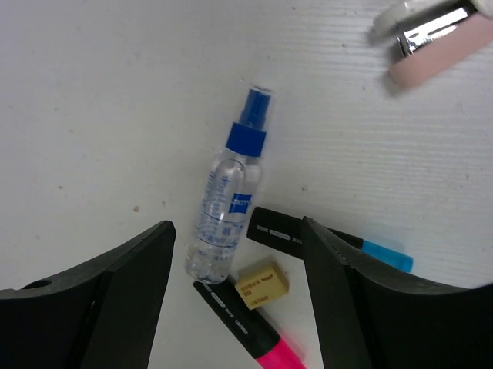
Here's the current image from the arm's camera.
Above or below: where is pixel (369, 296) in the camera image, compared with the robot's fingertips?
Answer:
below
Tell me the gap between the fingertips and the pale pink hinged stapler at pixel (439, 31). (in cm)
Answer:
13.9cm
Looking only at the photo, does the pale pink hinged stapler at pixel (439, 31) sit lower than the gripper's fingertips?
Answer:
no
